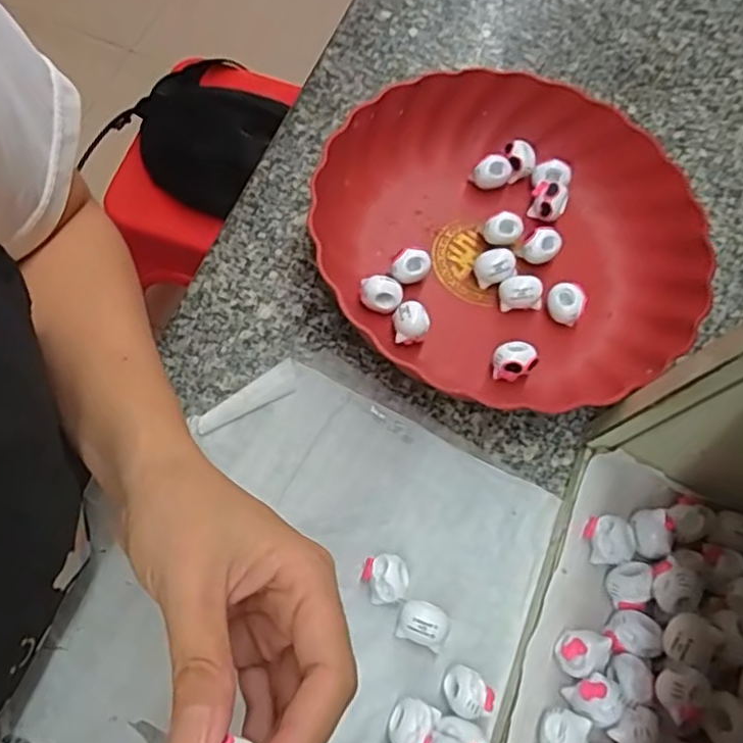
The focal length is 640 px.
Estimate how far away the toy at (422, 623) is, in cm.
33.8
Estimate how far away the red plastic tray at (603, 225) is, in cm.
41.6
